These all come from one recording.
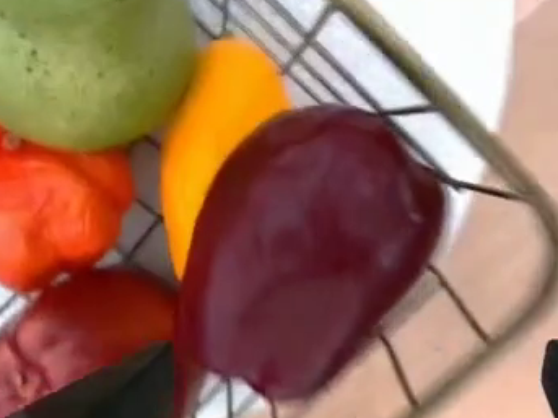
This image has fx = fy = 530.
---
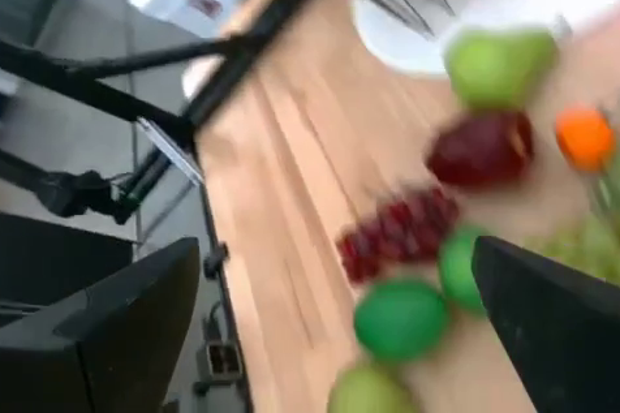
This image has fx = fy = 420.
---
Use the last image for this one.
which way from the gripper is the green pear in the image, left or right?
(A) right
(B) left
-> (A) right
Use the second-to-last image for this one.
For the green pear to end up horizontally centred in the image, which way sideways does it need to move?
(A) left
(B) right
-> (B) right
